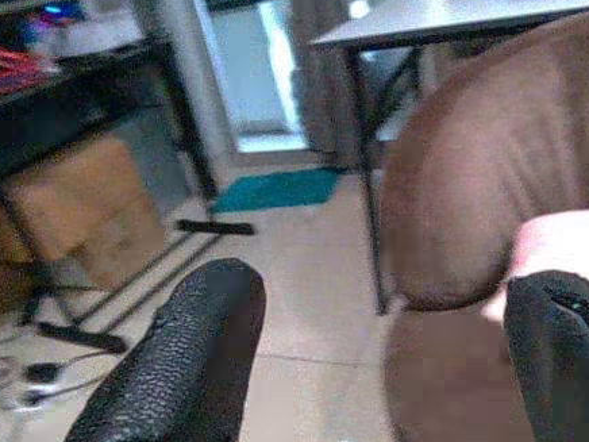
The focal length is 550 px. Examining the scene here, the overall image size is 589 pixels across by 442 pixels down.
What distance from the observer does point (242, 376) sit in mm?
88

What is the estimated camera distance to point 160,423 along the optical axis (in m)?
0.061

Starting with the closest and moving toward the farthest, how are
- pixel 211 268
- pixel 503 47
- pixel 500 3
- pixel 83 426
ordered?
pixel 83 426
pixel 211 268
pixel 503 47
pixel 500 3

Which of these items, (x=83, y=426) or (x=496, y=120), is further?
(x=496, y=120)

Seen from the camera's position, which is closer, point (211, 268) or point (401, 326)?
point (211, 268)

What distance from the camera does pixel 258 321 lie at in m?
0.101

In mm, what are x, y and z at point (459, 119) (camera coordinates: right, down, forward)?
(246, -150, 801)

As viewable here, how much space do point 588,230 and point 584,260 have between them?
0.218 feet

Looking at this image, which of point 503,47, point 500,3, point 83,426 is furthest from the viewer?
point 500,3

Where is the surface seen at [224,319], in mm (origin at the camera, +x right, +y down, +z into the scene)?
(-10, 14, 80)

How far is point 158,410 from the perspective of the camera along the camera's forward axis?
62 mm

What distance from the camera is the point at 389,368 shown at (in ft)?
2.535

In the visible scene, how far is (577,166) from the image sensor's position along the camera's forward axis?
81.5cm

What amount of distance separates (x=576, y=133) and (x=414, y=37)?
0.376 metres

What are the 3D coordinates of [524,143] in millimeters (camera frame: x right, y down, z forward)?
(351, -117, 811)

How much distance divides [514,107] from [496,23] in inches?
9.76

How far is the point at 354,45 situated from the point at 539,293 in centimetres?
108.0

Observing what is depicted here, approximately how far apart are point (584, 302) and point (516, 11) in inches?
42.12

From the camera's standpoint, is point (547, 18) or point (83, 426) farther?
point (547, 18)

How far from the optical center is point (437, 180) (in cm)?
77.1

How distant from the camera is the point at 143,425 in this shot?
0.199ft

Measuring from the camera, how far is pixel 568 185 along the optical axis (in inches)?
32.33

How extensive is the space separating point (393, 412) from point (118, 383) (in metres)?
0.718
